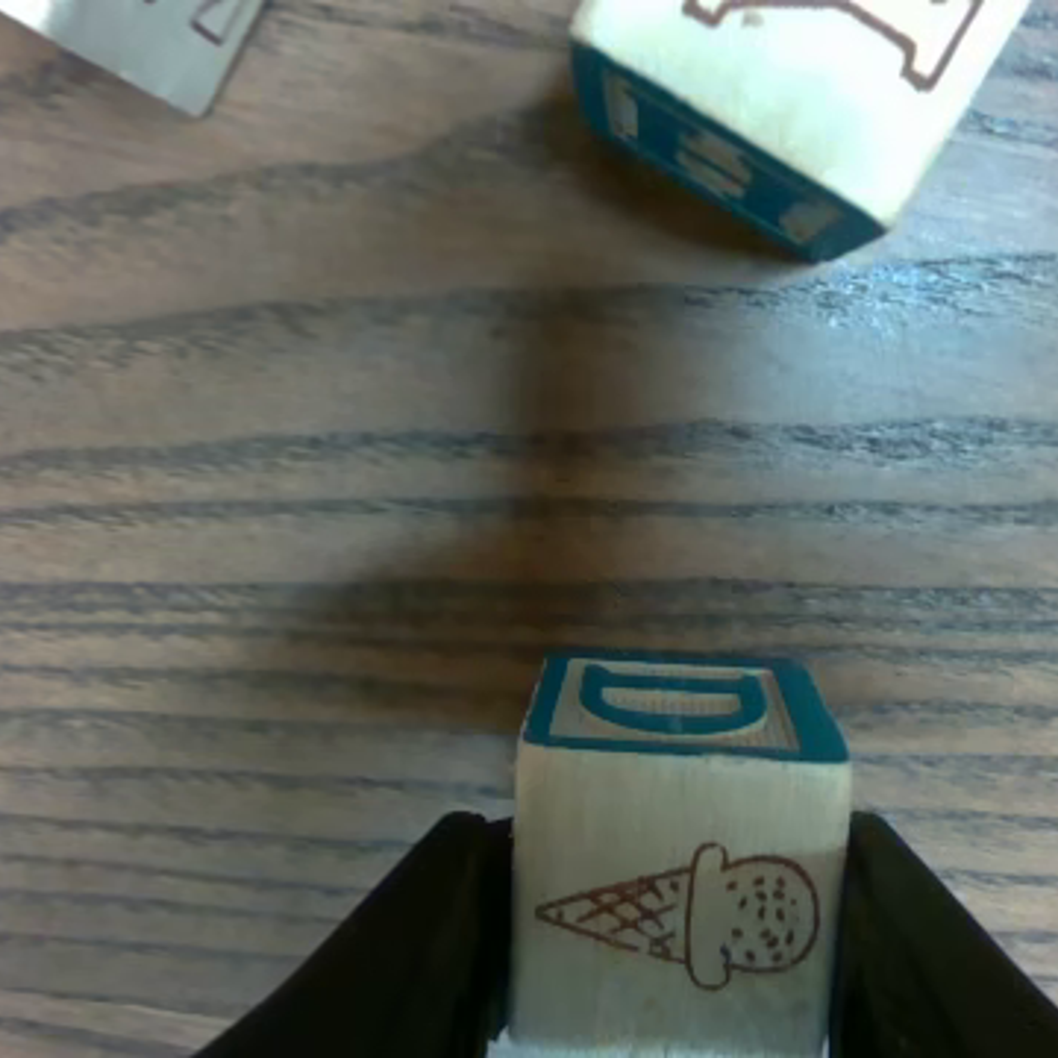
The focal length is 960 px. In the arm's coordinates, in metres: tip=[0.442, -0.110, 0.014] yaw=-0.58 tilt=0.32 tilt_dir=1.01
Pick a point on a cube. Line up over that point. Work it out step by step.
Cube: at (680, 774)
Where the gripper would land: (633, 869)
Gap right in the picture ≈ 0.004 m
Gap up in the picture ≈ 0.014 m
Picture right, in the arm's axes = (cos(yaw), sin(yaw)) = (cos(-0.58), sin(-0.58)) = (0.836, -0.548)
Picture up, in the arm's axes = (-sin(yaw), cos(yaw)) = (0.548, 0.836)
Move = gap right × picture right + gap up × picture up = 0.004 × (0.836, -0.548) + 0.014 × (0.548, 0.836) = (0.011, 0.010) m
Target = tip + move = (0.442, -0.110) + (0.011, 0.010) = (0.453, -0.100) m
Length of the move = √(0.011² + 0.010²) = 0.015 m
Lined up to begin with (within 0.02 m)? 0.015 < 0.02, so yes
